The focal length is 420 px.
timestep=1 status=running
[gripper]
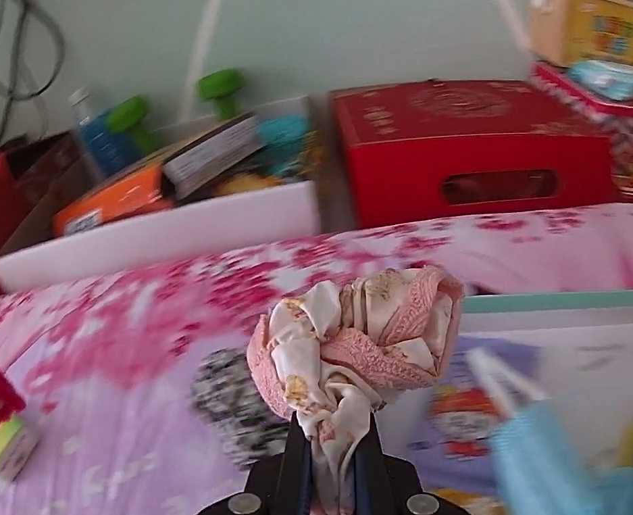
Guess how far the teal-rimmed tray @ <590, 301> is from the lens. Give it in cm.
23.4 centimeters

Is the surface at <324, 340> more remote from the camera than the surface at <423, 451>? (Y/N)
N

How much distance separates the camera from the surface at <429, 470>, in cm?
17.7 centimeters

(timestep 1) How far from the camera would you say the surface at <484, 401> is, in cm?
19.9 centimeters

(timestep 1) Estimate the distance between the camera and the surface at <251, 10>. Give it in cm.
55.0 centimeters

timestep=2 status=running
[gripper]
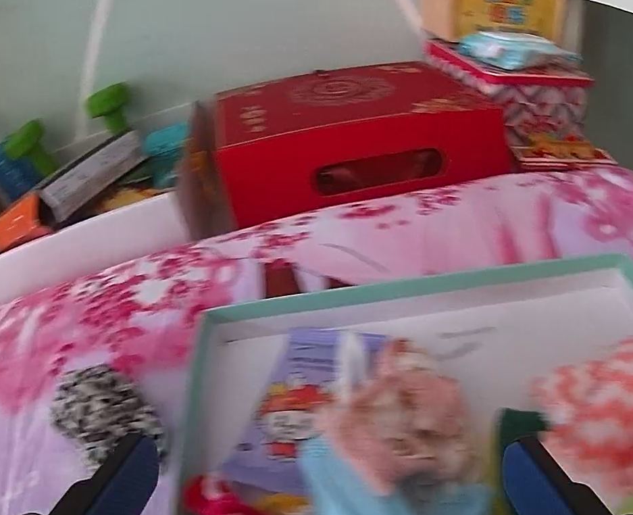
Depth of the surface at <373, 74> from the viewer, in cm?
57.0 centimeters

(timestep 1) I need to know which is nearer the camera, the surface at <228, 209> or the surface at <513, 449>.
the surface at <513, 449>

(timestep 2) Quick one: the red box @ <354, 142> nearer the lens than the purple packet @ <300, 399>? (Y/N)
N

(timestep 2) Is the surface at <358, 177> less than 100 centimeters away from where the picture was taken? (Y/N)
Y

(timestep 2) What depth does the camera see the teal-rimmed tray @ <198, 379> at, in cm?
23.4 centimeters

